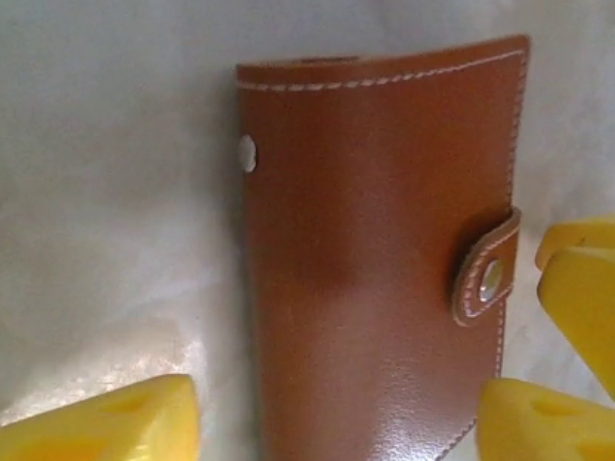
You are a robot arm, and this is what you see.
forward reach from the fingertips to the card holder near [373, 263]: 24 mm
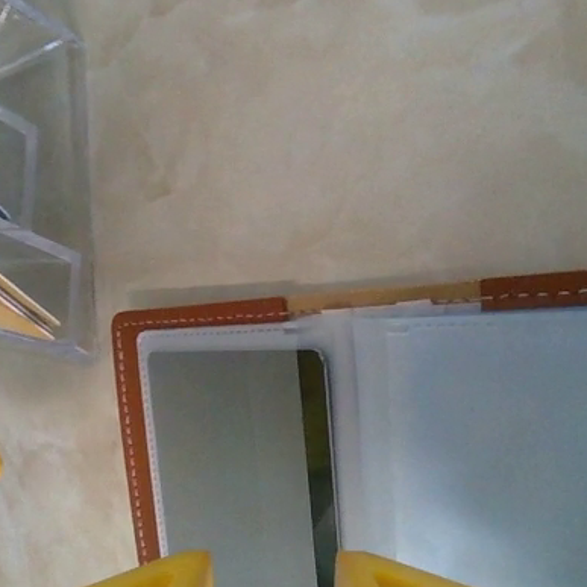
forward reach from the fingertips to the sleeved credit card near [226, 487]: 45 mm
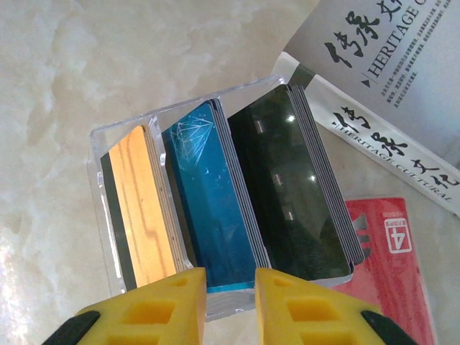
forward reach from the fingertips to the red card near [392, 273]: 65 mm
